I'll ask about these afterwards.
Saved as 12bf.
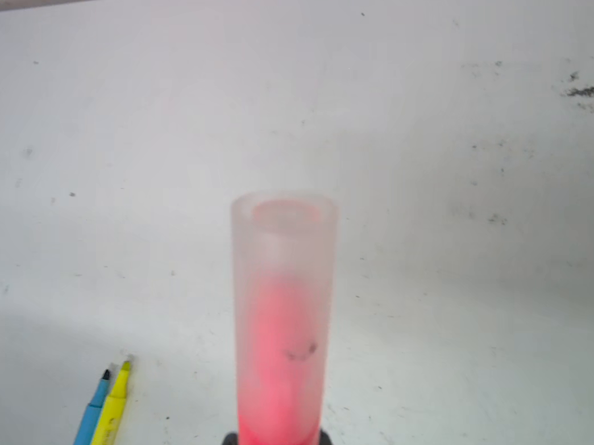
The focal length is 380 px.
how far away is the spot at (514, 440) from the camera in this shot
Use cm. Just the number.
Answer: 23.2
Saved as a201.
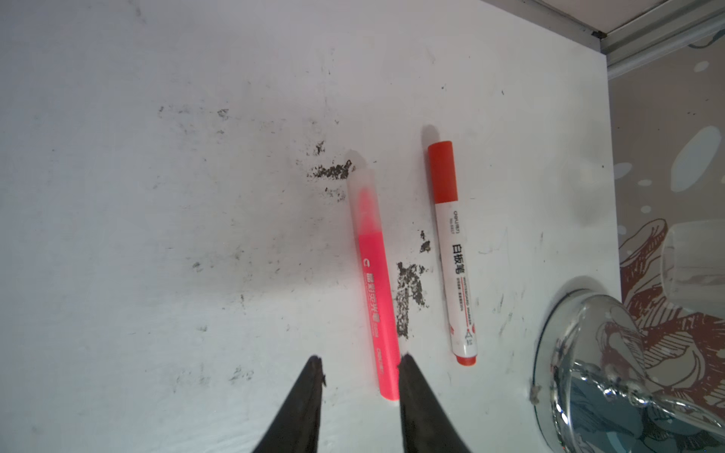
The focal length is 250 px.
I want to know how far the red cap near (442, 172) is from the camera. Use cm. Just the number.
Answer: 17.1
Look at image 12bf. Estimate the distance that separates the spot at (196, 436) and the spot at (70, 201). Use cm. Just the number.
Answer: 25.9
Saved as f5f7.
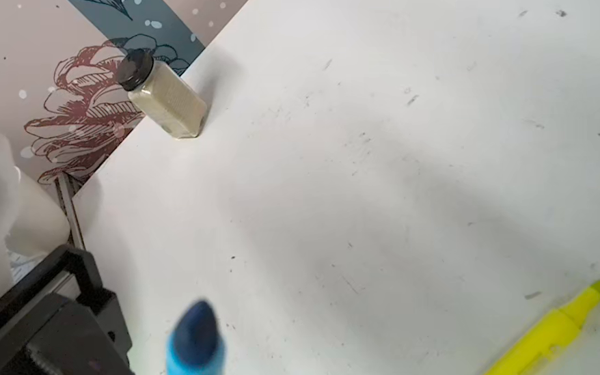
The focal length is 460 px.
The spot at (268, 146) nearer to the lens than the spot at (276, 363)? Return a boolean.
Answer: False
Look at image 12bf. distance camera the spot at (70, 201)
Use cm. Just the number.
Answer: 38.7
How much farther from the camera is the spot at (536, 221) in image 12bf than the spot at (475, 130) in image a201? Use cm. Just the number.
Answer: 6.8
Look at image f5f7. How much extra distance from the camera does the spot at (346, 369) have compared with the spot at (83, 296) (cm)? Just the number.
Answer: 16.5
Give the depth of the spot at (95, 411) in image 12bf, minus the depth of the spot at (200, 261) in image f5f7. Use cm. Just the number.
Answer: -13.6
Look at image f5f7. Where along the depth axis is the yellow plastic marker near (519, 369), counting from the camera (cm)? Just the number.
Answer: 28.0
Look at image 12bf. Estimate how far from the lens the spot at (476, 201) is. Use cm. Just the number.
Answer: 28.6
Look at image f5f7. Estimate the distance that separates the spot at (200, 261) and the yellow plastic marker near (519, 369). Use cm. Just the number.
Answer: 25.0
